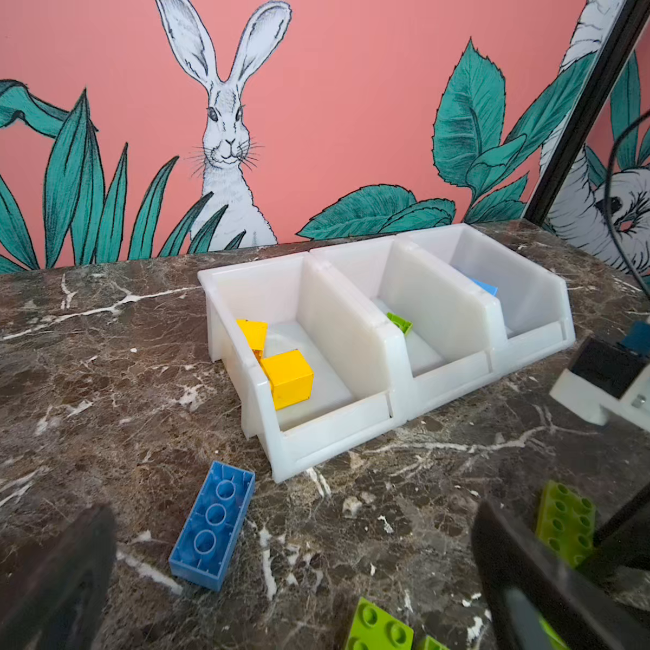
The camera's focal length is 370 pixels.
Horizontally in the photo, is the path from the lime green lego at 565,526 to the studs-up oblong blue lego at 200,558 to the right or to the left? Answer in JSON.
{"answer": "left"}
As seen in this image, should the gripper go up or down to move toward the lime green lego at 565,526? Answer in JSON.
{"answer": "down"}
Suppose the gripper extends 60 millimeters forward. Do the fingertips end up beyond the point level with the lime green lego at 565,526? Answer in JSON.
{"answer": false}
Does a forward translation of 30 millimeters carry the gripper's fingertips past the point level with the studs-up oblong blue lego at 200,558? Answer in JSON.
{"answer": false}
